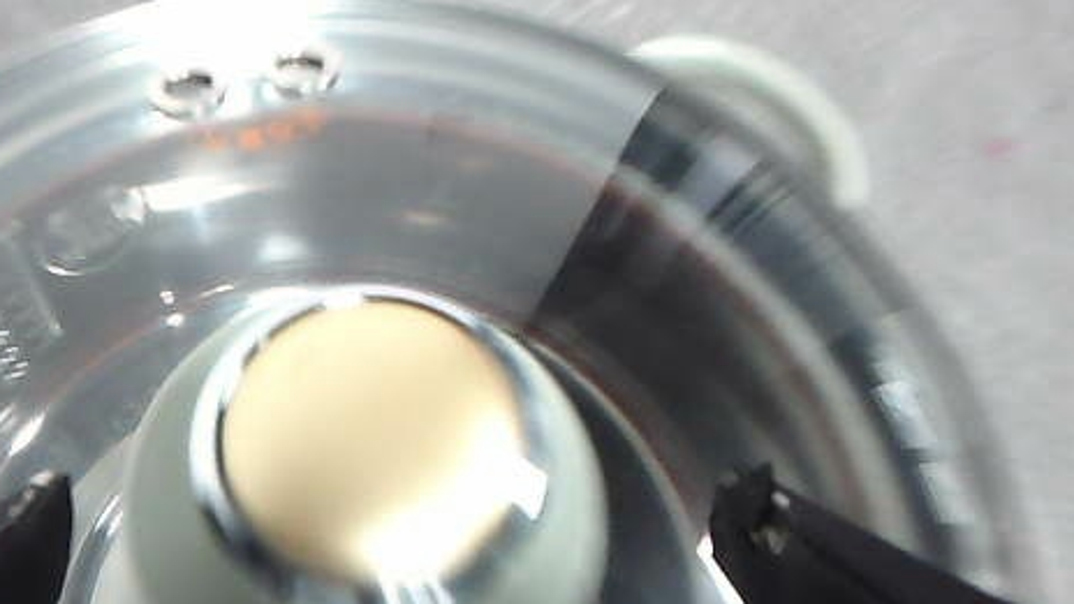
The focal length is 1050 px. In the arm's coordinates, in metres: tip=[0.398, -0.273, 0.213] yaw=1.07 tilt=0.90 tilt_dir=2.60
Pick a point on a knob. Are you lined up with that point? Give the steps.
Knob: pixel (376, 512)
Spot straight below the gripper: (397, 512)
Error right in the image ≈ -0.002 m
Error up in the image ≈ 0.000 m
Image right, in the arm's axes = (cos(yaw), sin(yaw)) = (cos(1.07), sin(1.07)) = (0.480, 0.877)
Image up, in the arm's axes = (-sin(yaw), cos(yaw)) = (-0.877, 0.480)
Move = error right · image right + error up · image up = -0.002 · (0.480, 0.877) + 0.000 · (-0.877, 0.480) = (-0.001, -0.002) m
Target = tip + move = (0.398, -0.273) + (-0.001, -0.002) = (0.397, -0.275) m
Length of the move = √((-0.001)² + (-0.002)²) = 0.002 m
Lined up (within 0.02 m)? 0.002 < 0.02, so yes
